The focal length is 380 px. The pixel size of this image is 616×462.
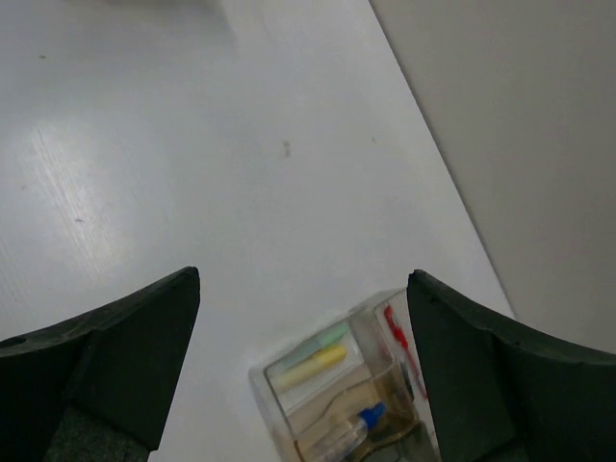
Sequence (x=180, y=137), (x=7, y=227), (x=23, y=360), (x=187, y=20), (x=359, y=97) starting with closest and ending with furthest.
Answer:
(x=23, y=360)
(x=7, y=227)
(x=180, y=137)
(x=187, y=20)
(x=359, y=97)

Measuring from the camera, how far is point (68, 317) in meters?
0.369

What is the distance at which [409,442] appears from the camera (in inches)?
18.12

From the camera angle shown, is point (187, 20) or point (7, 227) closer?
point (7, 227)

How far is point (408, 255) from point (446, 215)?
0.126m

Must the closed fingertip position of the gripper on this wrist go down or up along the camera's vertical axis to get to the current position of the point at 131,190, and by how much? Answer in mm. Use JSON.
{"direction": "up", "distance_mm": 62}

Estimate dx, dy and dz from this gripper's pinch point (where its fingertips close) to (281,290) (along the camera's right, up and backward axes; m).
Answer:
(-0.039, -0.060, -0.337)

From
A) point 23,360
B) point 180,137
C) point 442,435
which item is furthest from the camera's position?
point 180,137

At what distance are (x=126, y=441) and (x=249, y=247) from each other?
1.271 feet

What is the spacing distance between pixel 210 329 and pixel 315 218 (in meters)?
0.206

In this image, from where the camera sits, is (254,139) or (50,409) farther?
(254,139)

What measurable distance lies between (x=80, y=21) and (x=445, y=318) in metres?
0.535

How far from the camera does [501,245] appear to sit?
0.688 m

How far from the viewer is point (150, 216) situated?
16.92 inches

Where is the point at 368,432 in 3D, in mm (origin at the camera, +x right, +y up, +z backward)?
(65, -256, -470)

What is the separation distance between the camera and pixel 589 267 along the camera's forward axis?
582 millimetres

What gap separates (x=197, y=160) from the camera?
0.473 metres

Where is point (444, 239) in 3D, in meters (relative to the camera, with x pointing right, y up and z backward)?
(0.222, -0.019, -0.655)

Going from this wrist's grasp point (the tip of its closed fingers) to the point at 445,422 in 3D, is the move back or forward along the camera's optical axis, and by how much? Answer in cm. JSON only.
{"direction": "back", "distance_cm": 4.5}

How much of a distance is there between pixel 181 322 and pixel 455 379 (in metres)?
0.090

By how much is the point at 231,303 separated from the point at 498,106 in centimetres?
50.9

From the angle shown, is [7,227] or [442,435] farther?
[7,227]

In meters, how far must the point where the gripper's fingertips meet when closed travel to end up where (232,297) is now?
0.325

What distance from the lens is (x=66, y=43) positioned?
429 mm

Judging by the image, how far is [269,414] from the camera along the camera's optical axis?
0.441 meters

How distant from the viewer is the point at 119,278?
39.9 centimetres

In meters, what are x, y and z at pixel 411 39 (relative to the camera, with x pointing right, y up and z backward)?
(0.172, 0.340, -0.678)
